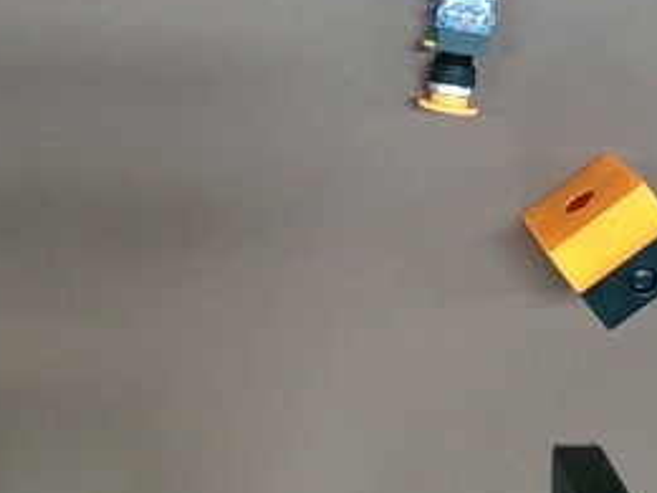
Find the distance between the spot at (92,84) and the camera.
Answer:
I'd say 0.618 m.
I'd like to know the distance between the spot at (597,468) and the spot at (66,173).
Answer:
Best guess: 0.541 m.
Looking at this photo, what's the depth of the spot at (102,231)?
Answer:
It's roughly 0.651 m from the lens.
Compute the norm of the vector from the spot at (82,208) to the spot at (269,375).
Answer:
I get 0.170 m.
Camera distance of the spot at (597,468)?
Answer:
The spot at (597,468) sits about 0.144 m away.
